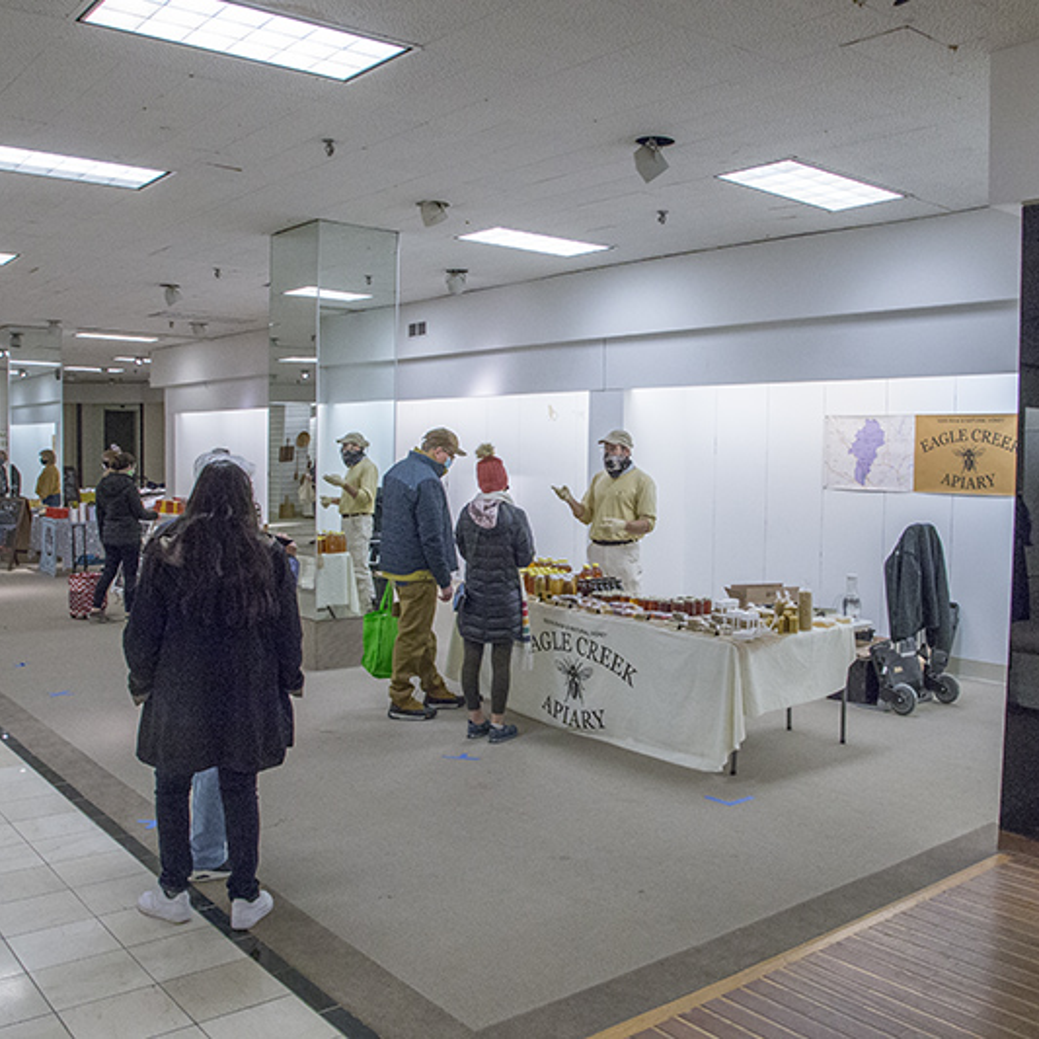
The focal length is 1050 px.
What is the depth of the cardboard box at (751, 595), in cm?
603.9
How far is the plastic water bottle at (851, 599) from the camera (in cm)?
773.6
